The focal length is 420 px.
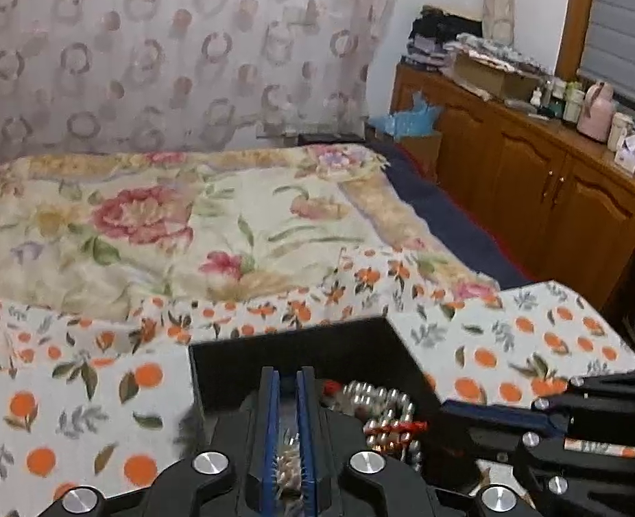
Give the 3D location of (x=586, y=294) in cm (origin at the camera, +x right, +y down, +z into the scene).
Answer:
(94.9, 11.4, 126.4)

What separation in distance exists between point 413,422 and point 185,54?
1.891 m

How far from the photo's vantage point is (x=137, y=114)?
175.4cm

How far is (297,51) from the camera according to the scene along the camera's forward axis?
1867 millimetres

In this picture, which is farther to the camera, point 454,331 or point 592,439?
point 454,331

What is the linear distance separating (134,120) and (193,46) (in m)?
0.438

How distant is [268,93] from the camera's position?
194.7cm

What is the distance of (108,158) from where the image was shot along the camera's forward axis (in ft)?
3.871

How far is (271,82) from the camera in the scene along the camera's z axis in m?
1.922

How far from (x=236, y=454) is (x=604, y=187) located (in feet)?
4.890

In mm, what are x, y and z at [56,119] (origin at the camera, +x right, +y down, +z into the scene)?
(-1178, -651, 1590)

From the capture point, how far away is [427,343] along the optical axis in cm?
33.9

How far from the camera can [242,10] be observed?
1.669 metres

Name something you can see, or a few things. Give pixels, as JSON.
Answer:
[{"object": "blurred necklace strand", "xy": [289, 460]}]

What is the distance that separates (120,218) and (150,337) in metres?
0.452

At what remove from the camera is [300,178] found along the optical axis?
1229 mm

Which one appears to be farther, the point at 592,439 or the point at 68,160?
the point at 68,160

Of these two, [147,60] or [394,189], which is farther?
[147,60]
